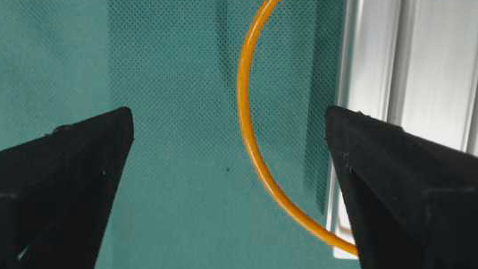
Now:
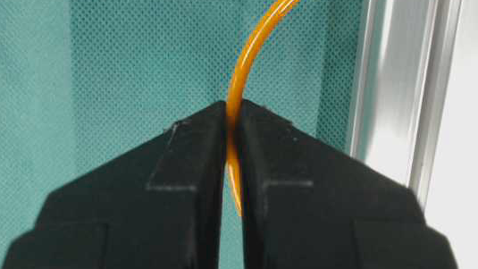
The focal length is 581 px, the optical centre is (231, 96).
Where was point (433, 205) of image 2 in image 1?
hidden
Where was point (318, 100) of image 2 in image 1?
[309, 68]
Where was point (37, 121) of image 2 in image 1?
[78, 87]
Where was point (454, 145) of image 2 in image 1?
[417, 99]
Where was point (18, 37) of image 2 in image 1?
[64, 17]
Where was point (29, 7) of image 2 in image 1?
out of view
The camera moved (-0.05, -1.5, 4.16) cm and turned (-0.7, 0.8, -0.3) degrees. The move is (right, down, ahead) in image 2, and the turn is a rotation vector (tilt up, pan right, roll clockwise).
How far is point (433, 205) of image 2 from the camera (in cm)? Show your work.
Same point in image 1: hidden, so can't triangulate
Estimated depth ≈ 17.4 cm
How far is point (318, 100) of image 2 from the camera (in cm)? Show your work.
Same point in image 1: (309, 68)
Lens distortion: small
Without the rotation = (309, 68) rotated by (0.7, -0.8, 0.3) degrees = (301, 61)
Disparity in y = 61 − 100 = -39 px
Pixels from centre = 61 − 96 = -35 px
Depth = (focal length × move down − pixels from centre × move ahead) / disparity = (581 × (-1.5) − (-35) × 4.16) / (-39) = (-871.5 − (-145.6)) / (-39) = -725.9 / (-39) = 18.6 cm
